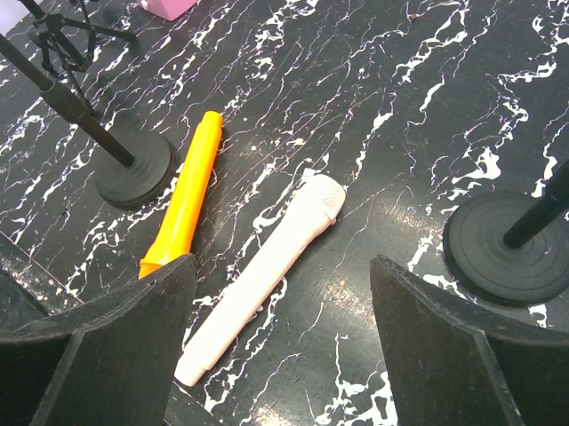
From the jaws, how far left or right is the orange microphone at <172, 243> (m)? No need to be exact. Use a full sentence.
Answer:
Centering the tool tip on the orange microphone at <172, 243> calls for a sideways translation of 0.11 m left.
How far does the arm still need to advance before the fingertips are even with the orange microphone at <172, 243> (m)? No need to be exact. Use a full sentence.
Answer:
The forward distance from the fingertips along the gripper's axis to the orange microphone at <172, 243> is 0.12 m.
